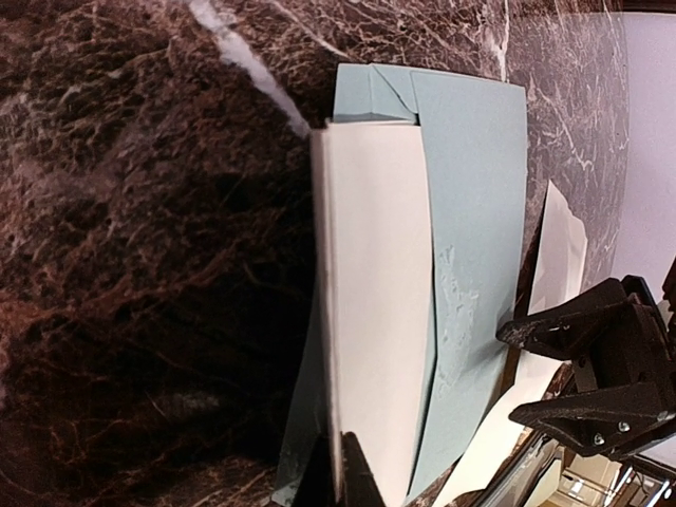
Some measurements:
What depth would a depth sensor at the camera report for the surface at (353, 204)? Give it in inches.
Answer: Around 3.6 inches
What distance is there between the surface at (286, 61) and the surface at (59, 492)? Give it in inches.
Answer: Around 4.7 inches
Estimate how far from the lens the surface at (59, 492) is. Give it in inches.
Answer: Around 2.3 inches
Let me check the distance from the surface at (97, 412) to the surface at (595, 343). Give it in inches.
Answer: Around 9.8 inches
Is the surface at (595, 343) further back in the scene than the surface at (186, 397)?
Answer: Yes
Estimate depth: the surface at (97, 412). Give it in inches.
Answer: Around 2.5 inches
